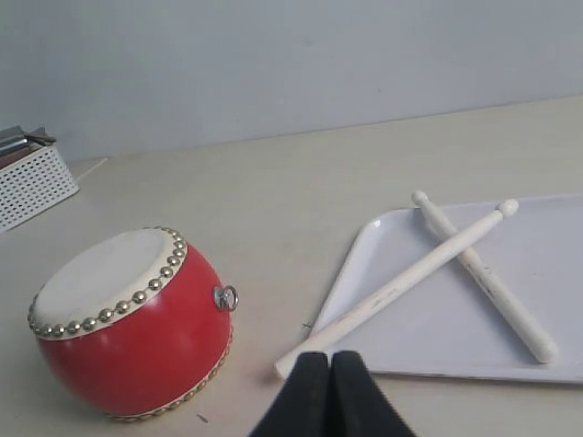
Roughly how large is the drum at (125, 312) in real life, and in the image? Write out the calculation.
True span ≈ 14.5 cm
Opposite edges: (73, 259), (201, 388)
Apparent span = √((201 - 73)² + (388 - 259)²) = 182 px
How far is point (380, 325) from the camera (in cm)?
41.0
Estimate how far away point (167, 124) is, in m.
0.927
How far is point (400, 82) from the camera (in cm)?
69.2
